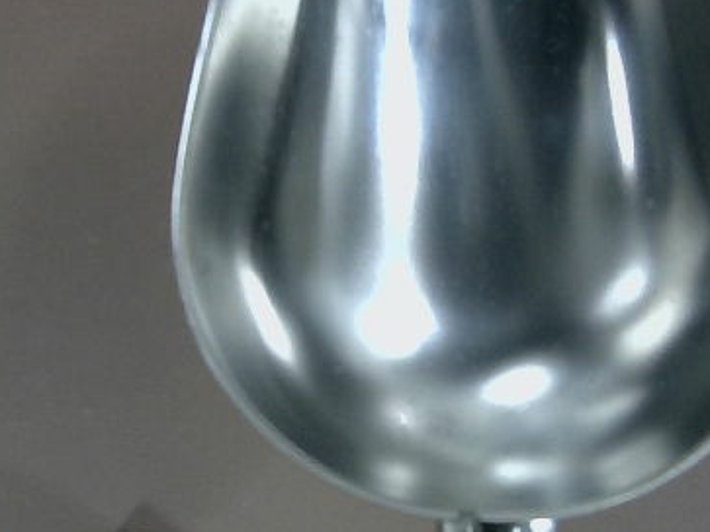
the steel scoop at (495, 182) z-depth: 14.0 centimetres
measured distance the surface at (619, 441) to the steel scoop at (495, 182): 4.4 centimetres
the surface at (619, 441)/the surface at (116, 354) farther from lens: the surface at (116, 354)
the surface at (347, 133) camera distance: 14.5 centimetres
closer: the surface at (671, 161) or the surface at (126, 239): the surface at (671, 161)
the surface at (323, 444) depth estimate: 13.0 centimetres
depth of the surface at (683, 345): 13.0 centimetres
